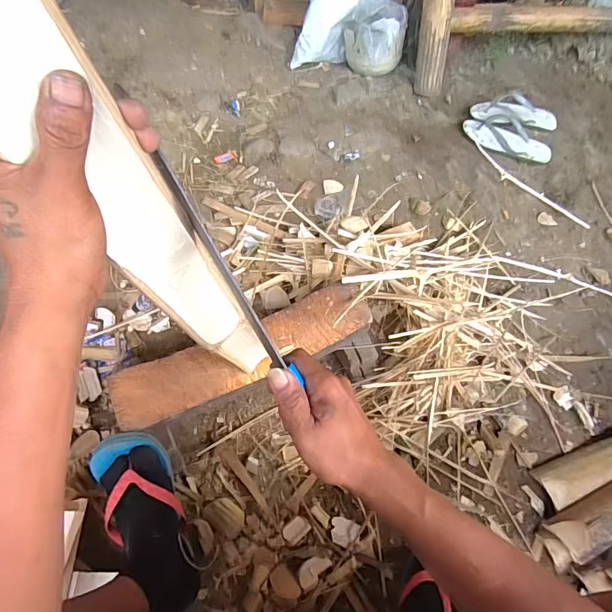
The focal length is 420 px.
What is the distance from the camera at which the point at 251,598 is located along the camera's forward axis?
603 millimetres

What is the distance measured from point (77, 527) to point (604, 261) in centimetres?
127.0

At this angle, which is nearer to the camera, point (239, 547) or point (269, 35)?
point (239, 547)

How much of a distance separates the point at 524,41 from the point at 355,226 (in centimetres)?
116.4

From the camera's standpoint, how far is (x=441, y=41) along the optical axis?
119.7cm

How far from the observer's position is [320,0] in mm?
1195

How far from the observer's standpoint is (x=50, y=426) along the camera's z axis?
0.759 ft

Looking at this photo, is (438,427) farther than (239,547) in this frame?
Yes

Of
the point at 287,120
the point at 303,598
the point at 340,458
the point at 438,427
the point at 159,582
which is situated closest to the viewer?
the point at 340,458

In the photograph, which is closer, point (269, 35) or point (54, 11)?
point (54, 11)

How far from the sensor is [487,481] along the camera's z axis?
0.746m

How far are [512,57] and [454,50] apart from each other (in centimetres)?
23.3

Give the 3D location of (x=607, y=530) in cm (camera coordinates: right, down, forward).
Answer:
(48.7, 36.2, 68.9)

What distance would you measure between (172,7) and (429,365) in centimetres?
147.2

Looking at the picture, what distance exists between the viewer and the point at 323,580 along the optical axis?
0.638 metres

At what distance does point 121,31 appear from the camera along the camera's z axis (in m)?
1.332

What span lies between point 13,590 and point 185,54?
1456 mm

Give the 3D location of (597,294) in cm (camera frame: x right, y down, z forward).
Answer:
(69.5, -2.9, 101.7)

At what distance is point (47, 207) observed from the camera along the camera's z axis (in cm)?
21.8

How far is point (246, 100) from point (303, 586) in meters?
1.204

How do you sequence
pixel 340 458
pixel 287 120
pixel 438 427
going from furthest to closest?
pixel 287 120 → pixel 438 427 → pixel 340 458

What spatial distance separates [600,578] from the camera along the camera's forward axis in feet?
2.159

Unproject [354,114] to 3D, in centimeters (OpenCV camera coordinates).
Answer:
(13.9, -54.9, 121.6)
